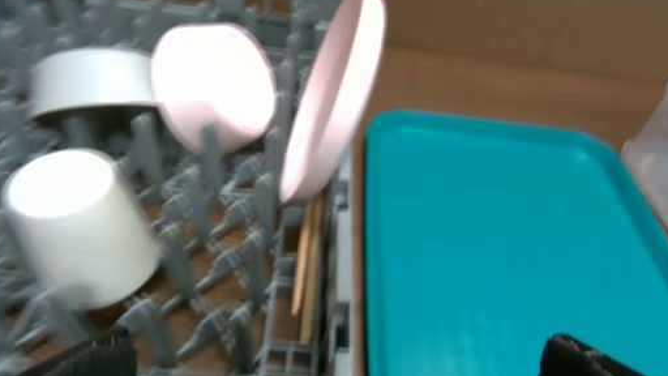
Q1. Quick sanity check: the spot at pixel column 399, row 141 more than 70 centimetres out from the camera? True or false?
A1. false

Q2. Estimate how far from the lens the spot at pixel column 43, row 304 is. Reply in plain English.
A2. The spot at pixel column 43, row 304 has a depth from the camera of 22.5 centimetres.

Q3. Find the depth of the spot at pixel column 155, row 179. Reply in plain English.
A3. Relative to the camera, the spot at pixel column 155, row 179 sits at a depth of 37.4 centimetres.

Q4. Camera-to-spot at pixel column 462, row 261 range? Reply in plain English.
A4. The camera sees the spot at pixel column 462, row 261 at a depth of 38.3 centimetres.

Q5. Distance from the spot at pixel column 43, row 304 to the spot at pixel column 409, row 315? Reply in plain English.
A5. Straight-line distance, the spot at pixel column 409, row 315 to the spot at pixel column 43, row 304: 24.8 centimetres.

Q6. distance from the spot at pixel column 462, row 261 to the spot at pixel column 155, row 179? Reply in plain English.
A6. The Euclidean distance from the spot at pixel column 462, row 261 to the spot at pixel column 155, row 179 measures 28.4 centimetres.

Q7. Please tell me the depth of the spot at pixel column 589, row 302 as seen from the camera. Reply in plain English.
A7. The camera's distance to the spot at pixel column 589, row 302 comes out to 36.7 centimetres.

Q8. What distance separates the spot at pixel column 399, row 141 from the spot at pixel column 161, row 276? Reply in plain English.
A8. As the crow flies, the spot at pixel column 399, row 141 to the spot at pixel column 161, row 276 is 29.2 centimetres.

